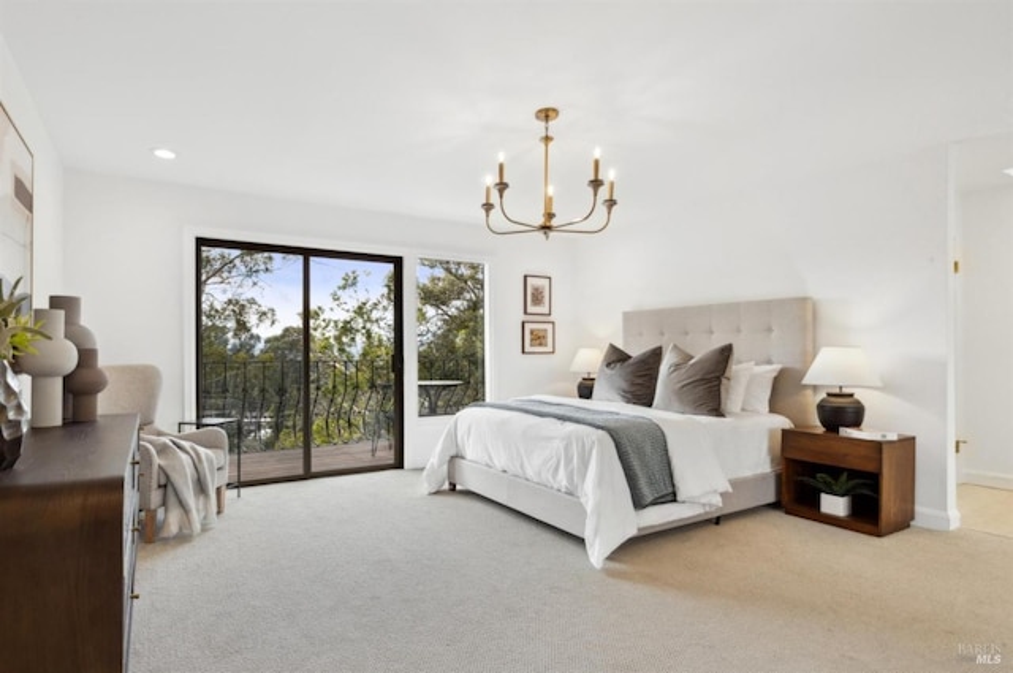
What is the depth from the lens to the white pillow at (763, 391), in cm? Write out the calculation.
Edges: (767, 364), (753, 412)
True size across the line of sight ≈ 38.2 cm
Size in the image = √((767 − 753)² + (412 − 364)²) = 50 px
Focal length ≈ 580 px
Depth = focal length × true size / size in the image = 580 × 38.2 / 50 = 443.1 cm
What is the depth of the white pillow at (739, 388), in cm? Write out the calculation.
Edges: (742, 362), (725, 415)
True size across the line of sight ≈ 41.8 cm
Size in the image = √((742 − 725)² + (415 − 362)²) = 56 px
Depth = focal length × true size / size in the image = 580 × 41.8 / 56 = 432.9 cm
